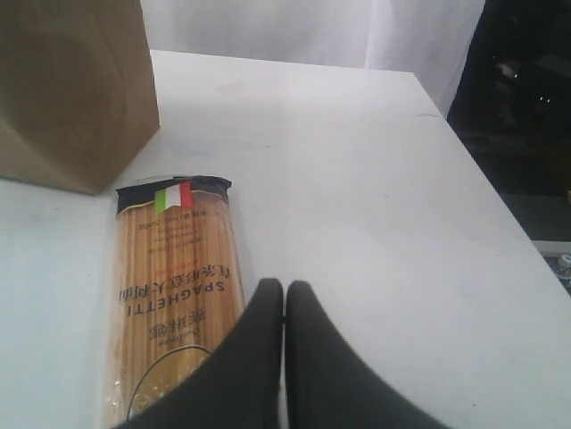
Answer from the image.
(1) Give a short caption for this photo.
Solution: Spaghetti packet on a white table
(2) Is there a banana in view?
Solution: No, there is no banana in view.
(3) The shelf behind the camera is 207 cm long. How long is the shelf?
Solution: 207 cm
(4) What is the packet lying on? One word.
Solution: Table
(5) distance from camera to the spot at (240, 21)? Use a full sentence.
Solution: The range from the camera to the spot at (240, 21) is 742 millimeters.
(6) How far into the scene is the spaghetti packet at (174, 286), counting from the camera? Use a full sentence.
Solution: The distance from the camera to the spaghetti packet at (174, 286) comes out to 280 millimeters.
